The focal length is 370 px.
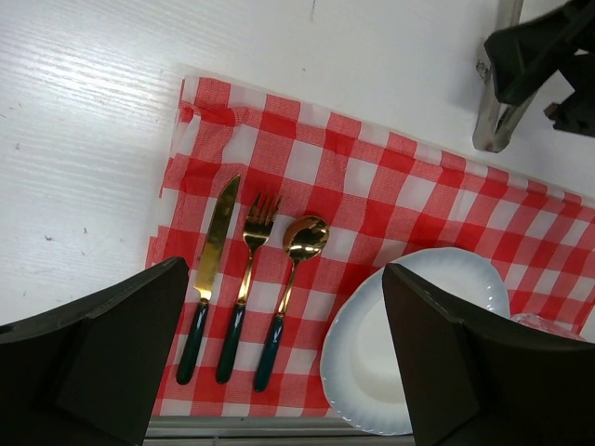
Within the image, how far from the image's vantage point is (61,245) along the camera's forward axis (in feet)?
0.90

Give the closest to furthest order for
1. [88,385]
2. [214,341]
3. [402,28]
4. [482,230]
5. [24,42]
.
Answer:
[88,385], [24,42], [402,28], [214,341], [482,230]

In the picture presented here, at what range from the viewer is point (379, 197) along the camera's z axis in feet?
1.07

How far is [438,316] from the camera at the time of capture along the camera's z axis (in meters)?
0.10

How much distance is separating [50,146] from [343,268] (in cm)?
25.3

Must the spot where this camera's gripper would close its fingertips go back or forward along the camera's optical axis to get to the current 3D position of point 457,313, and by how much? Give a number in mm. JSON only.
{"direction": "back", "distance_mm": 58}

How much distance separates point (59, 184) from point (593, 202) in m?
0.53

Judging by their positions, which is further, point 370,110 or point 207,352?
point 207,352

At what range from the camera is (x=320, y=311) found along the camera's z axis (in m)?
0.35

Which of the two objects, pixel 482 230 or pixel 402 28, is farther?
pixel 482 230

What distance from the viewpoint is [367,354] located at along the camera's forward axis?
1.228ft

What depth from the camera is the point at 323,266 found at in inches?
13.27

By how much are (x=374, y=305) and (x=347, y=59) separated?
21.9cm

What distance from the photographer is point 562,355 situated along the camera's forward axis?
0.171 ft

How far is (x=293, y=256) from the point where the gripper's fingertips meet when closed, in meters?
0.17

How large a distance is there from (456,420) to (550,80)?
39.3cm

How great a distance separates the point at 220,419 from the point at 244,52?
330 mm

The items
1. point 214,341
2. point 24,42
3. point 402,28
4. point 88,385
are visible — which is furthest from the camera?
point 214,341

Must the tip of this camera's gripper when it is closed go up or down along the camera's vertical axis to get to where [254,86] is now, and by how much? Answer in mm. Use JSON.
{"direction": "up", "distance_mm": 124}

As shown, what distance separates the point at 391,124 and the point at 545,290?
0.29 metres

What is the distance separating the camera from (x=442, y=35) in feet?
1.02

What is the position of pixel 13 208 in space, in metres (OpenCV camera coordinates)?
(-0.203, -0.013, 0.258)

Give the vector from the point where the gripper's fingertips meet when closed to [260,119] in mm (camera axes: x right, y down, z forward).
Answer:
(-22, -97, 126)

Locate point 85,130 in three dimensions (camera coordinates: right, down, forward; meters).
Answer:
(-0.151, -0.068, 0.257)

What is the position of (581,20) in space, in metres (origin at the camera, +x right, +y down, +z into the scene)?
(0.171, -0.124, 0.218)

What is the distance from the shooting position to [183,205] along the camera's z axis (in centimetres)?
28.4
